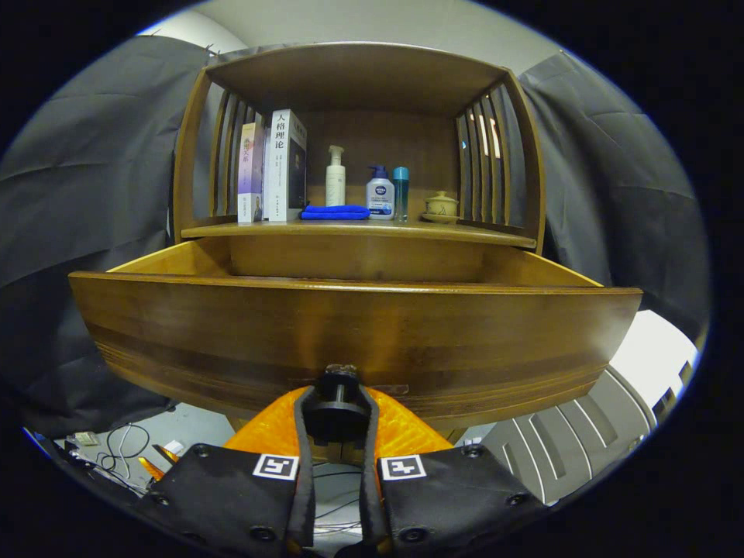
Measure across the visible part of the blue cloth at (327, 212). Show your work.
Actual size ≈ 13.1 cm
Edges: (302, 212), (369, 212)
Size in pixels = 369 - 302 = 67 px
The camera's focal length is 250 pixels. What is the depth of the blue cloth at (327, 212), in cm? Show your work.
Distance = focal length × actual size / size in pixels = 250 × 13.1 / 67 = 48.9 cm
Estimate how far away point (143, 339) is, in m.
0.148
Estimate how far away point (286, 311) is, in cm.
12.9
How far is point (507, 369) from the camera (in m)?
0.138
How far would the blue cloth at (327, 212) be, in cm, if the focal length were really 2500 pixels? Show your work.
Distance = focal length × actual size / size in pixels = 2500 × 13.1 / 67 = 488.8 cm
